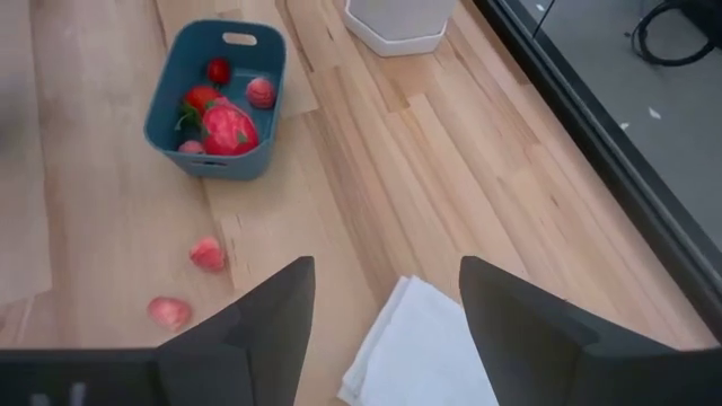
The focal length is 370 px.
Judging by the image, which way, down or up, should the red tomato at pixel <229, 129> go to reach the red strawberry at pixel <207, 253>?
Down
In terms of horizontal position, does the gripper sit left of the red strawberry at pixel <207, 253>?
Nope
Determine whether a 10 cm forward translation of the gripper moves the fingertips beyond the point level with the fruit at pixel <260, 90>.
Nope
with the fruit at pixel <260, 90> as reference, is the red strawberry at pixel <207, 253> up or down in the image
Down
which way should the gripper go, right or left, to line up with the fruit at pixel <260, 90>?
Left
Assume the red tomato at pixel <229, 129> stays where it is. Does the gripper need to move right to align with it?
Nope
